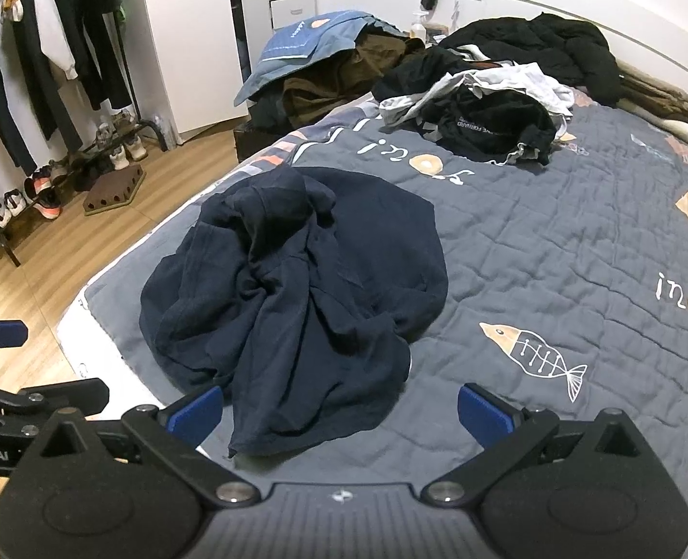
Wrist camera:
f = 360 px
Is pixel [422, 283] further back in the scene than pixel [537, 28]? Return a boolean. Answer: false
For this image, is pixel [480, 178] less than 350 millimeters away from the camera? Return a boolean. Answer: false
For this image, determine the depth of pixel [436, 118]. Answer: 614 millimeters
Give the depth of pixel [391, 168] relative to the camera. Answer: 563 millimeters
